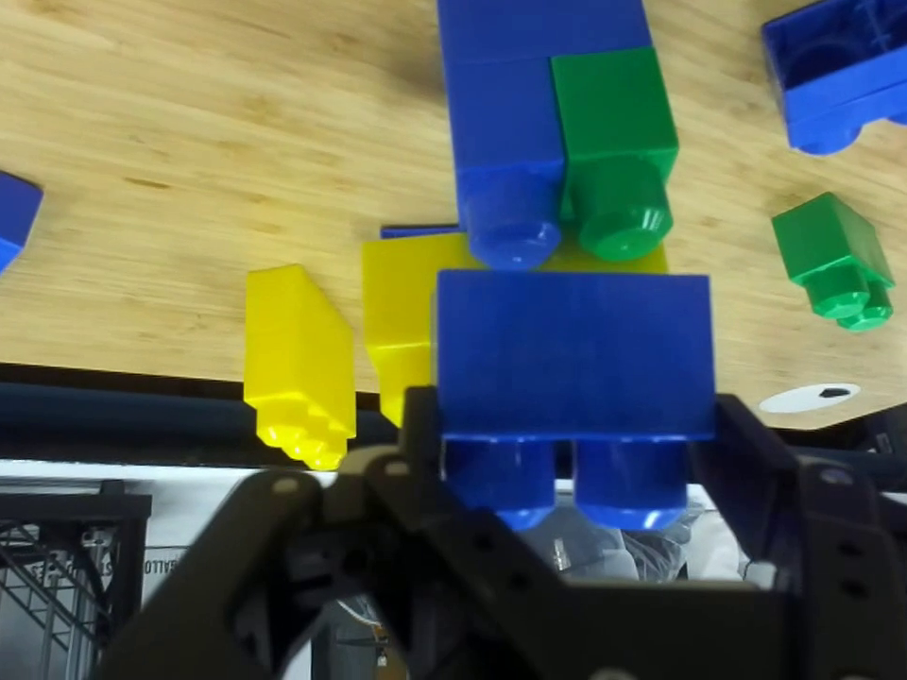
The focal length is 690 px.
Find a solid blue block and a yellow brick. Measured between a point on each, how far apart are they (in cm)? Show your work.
Solid blue block: at (491, 29), depth ≈ 20.4 cm
Yellow brick: at (298, 385), depth ≈ 35.4 cm
Difference across the image ≈ 14.5 cm
Depth difference = 35.4 - 20.4 = 15.0 cm
Straight-line distance = √(difference across the image² + depth difference²) = √(14.5² + 15.0²) = 20.9 cm
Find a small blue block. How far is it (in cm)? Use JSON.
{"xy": [869, 59], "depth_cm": 22.8}
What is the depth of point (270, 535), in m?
0.101
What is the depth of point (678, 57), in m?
0.264
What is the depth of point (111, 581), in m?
0.634
